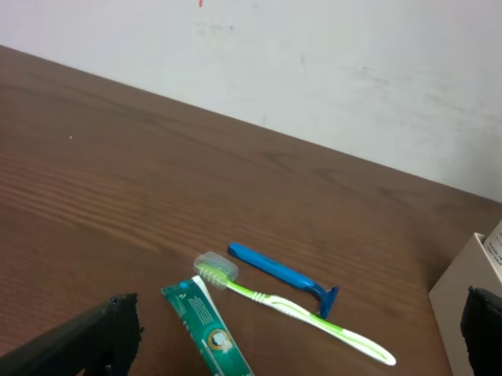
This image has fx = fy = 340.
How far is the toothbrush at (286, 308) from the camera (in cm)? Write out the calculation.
Real span ≈ 18.4 cm
Endpoints: (196, 267), (394, 359)
Span in the image = √((394 − 196)² + (359 − 267)²) = 218 px
Distance from the camera = focal length × real span ÷ span in the image = 340 × 18.4 ÷ 218 = 28.7 cm
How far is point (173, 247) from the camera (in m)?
0.320
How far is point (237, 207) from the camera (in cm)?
39.9
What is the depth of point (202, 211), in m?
0.376
